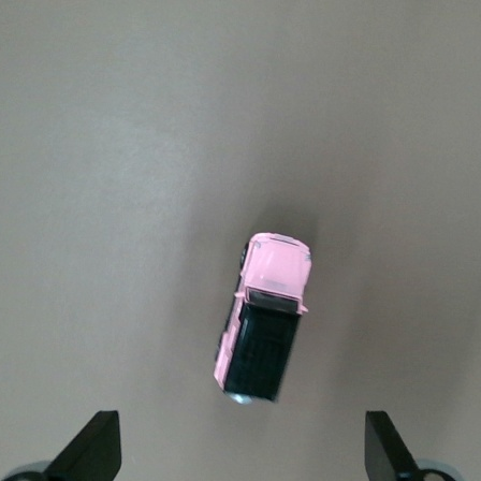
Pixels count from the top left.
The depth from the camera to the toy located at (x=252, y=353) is thirty centimetres.
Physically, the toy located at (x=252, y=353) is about thirteen centimetres in length.
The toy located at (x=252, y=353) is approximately five centimetres in width.
